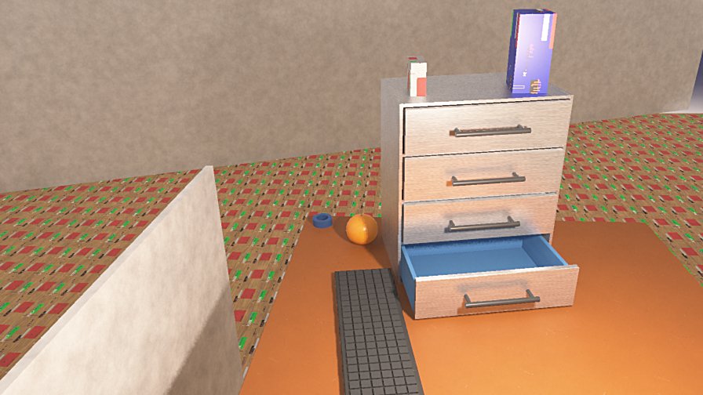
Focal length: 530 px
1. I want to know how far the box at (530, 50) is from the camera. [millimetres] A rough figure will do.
About 1027mm.
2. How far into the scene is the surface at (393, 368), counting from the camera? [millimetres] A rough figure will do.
Around 918mm.
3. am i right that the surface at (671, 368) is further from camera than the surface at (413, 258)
No
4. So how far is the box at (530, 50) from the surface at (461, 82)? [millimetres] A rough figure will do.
Just about 177mm.
